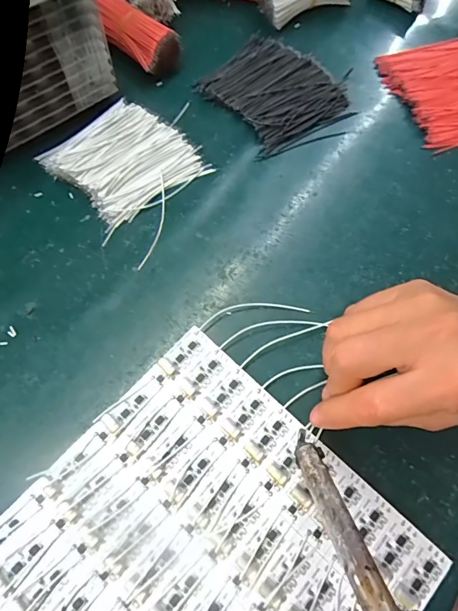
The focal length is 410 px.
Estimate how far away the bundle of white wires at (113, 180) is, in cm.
31.2
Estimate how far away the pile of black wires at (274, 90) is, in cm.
34.3
